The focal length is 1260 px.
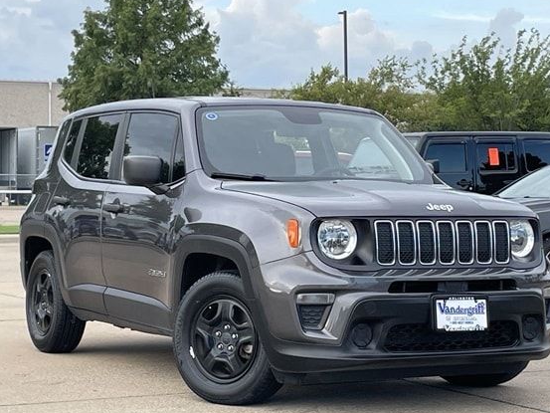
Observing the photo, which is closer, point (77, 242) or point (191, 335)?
point (191, 335)

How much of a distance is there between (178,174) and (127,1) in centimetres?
4422

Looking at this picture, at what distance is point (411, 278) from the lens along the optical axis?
6.75m

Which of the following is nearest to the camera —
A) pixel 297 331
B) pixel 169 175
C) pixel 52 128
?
pixel 297 331

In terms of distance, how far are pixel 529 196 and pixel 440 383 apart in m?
6.02

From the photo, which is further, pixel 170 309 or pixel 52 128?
pixel 52 128

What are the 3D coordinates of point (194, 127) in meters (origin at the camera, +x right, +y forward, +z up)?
(-0.51, 8.02, 0.50)

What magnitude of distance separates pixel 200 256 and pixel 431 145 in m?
12.0

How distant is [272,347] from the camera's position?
6742 mm

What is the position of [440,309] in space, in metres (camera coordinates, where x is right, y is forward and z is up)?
(0.88, 6.76, -0.55)

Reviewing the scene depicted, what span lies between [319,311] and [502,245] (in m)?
1.21

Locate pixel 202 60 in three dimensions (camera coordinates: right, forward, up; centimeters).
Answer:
(-301, 5247, 607)

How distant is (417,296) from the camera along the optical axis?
22.0 feet

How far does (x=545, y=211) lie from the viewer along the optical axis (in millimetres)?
13127

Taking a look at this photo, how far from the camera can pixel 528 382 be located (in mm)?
8060

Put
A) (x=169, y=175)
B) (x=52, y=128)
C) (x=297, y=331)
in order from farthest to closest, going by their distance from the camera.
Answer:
(x=52, y=128), (x=169, y=175), (x=297, y=331)

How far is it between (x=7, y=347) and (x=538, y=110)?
3303cm

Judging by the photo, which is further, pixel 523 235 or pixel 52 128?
pixel 52 128

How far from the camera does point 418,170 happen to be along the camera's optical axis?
8.41 metres

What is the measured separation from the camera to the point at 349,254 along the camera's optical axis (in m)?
6.77

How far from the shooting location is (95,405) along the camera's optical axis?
718 centimetres

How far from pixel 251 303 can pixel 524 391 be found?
1964 mm

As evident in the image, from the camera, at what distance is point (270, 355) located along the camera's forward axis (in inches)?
267
